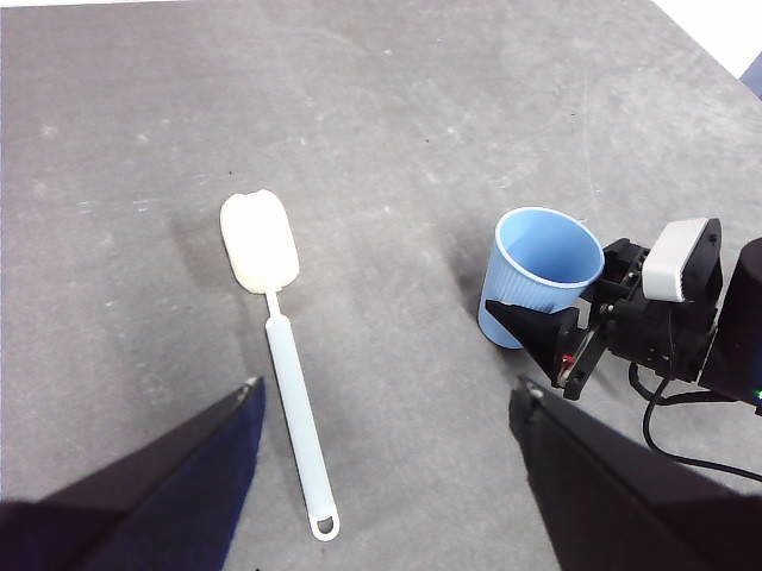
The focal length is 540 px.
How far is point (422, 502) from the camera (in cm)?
39.7
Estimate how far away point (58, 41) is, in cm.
58.8
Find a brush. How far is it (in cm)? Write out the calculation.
Location: (285, 368)
Edge pixels: (246, 194), (339, 528)
Size in the image = sqrt((339 - 246)^2 + (528 - 194)^2) = 347 px
Actual size: about 26.9 cm
Distance = focal length * actual size / size in the image = 540 * 26.9 / 347 = 41.9 cm
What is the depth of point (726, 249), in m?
0.64
